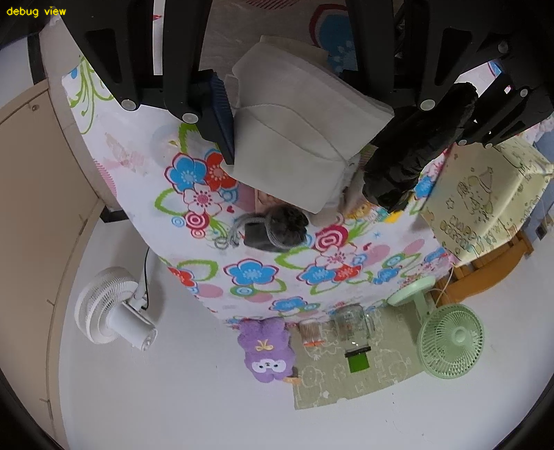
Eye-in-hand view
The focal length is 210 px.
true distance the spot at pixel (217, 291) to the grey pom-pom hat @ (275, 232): 0.234 m
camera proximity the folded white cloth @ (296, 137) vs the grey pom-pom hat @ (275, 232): the folded white cloth
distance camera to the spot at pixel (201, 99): 0.070 m
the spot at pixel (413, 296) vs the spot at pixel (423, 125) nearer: the spot at pixel (423, 125)
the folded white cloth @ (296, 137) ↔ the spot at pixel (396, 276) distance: 0.469 m
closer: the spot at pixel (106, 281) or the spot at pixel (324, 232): the spot at pixel (324, 232)
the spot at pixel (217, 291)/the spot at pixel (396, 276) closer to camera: the spot at pixel (217, 291)
